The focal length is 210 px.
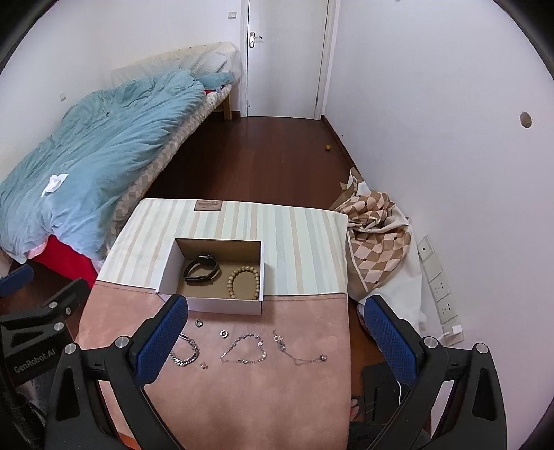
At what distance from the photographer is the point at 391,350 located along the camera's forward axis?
0.239 ft

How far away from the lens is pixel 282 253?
1.517 ft

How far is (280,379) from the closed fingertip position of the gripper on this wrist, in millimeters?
261

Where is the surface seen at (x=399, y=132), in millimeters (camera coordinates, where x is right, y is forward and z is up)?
(613, 839, 511)

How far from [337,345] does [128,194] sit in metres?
0.732

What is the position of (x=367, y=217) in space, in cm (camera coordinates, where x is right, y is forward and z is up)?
(37.6, 81.9, 7.5)

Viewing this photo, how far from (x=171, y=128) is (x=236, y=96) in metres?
1.604

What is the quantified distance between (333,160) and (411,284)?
122.5 centimetres

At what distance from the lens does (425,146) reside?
2.174 feet

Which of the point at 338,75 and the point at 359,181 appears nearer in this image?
the point at 359,181

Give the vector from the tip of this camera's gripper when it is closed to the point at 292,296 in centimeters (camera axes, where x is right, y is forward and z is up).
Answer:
(3.1, 26.9, -8.0)

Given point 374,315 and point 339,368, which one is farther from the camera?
point 339,368

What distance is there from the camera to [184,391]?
26.3 centimetres

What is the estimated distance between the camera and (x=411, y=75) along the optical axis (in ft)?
2.017

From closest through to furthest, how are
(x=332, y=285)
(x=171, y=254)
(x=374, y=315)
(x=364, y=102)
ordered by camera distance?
(x=374, y=315)
(x=171, y=254)
(x=332, y=285)
(x=364, y=102)

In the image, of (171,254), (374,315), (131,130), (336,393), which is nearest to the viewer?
(374,315)

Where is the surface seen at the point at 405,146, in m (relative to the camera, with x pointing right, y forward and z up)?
(0.611, 0.805, 0.418)

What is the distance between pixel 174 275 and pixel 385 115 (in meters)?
1.232

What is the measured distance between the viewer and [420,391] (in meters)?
0.041

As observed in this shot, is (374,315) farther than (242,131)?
No

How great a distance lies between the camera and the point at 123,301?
354 mm

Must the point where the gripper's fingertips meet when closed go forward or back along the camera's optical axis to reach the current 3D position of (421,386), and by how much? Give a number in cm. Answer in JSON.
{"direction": "back", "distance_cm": 8.7}

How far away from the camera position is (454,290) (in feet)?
1.709

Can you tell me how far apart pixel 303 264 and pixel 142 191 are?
0.613m

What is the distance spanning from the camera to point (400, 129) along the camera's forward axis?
0.826 m

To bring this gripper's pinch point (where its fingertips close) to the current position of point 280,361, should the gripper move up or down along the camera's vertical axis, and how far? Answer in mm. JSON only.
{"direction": "down", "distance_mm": 176}

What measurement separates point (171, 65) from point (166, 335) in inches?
97.71
